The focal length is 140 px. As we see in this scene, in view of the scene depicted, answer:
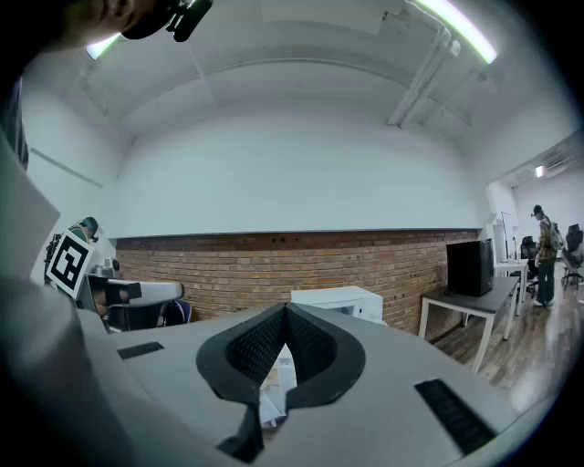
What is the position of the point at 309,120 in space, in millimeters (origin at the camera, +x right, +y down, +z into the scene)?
(204, -1228, 1240)

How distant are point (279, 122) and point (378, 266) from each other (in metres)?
1.75

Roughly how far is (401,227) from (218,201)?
1652 millimetres

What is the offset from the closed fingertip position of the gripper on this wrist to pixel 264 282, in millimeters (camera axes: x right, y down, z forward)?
(-217, 351, 996)

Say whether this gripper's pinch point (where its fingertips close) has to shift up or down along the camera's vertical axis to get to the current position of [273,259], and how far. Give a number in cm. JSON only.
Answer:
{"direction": "down", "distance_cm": 16.2}

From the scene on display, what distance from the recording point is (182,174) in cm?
110.2

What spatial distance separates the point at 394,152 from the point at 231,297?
225.5cm

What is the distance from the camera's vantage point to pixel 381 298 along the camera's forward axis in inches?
23.51

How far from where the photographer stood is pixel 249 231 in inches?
40.80

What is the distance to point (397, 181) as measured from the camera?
1.15 meters

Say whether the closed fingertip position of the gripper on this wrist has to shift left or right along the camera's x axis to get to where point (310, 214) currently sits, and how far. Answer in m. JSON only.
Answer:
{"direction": "right", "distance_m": 0.162}

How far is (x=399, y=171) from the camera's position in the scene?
1.18 meters

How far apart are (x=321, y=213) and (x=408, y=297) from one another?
125.4 cm

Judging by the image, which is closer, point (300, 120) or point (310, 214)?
point (310, 214)

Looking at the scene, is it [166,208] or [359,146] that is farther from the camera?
[359,146]

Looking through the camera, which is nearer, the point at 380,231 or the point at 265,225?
the point at 265,225

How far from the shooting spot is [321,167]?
3.752 feet

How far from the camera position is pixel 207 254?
1133 millimetres

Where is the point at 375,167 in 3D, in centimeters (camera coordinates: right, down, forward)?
(84.1, -66.4, 116.8)

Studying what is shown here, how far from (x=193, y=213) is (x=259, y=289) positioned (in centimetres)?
86.3

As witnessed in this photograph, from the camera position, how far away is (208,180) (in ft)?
3.59

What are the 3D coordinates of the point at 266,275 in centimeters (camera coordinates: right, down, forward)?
(-20.1, 34.3, 111.5)

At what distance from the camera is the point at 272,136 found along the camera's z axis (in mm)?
1185

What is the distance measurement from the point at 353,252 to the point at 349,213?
1.138ft

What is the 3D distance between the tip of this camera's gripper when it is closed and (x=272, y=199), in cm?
103.9
